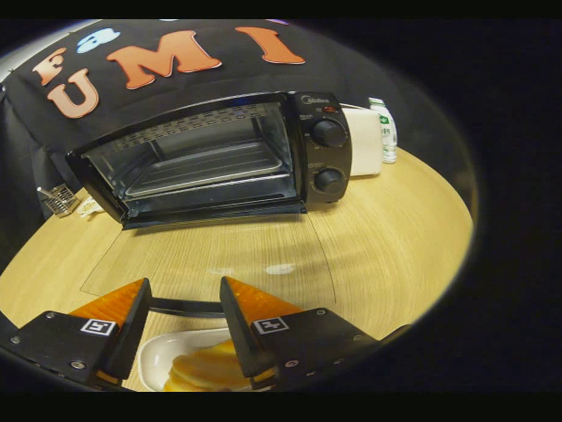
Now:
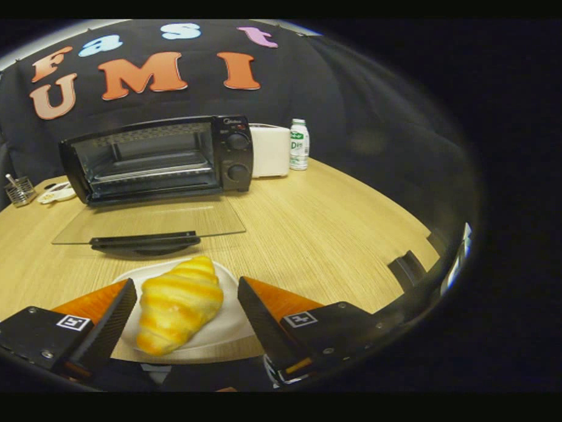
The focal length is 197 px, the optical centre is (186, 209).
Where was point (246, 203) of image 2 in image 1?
[336, 224]
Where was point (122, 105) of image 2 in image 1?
[153, 91]
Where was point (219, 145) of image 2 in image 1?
[301, 139]
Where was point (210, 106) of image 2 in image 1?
[260, 83]
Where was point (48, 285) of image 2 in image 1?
hidden
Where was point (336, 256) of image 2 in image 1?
out of view
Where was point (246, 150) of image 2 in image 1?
[343, 146]
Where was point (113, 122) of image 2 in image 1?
[149, 112]
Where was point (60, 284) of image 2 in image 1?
hidden
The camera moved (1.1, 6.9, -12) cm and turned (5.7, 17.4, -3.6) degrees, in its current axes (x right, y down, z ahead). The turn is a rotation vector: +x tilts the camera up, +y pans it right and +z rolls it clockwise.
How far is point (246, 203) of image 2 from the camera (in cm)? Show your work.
Same point in image 1: (336, 224)
Lens distortion: too large to triangulate
Estimated depth ≈ 37.1 cm
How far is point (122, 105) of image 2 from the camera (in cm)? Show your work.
Same point in image 1: (153, 91)
Lens distortion: too large to triangulate
Estimated depth ≈ 70.7 cm
